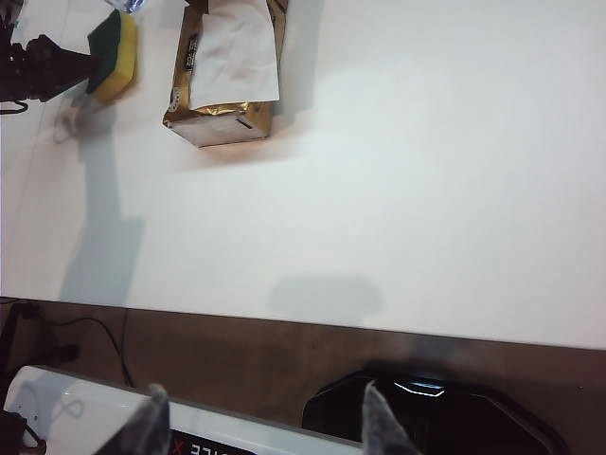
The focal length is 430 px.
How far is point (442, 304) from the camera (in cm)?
31.0
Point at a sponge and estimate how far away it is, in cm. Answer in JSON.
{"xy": [113, 42], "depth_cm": 56.3}
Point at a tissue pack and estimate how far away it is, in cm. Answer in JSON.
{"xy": [222, 76], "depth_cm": 39.9}
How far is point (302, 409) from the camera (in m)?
1.162
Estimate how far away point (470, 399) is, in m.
0.872
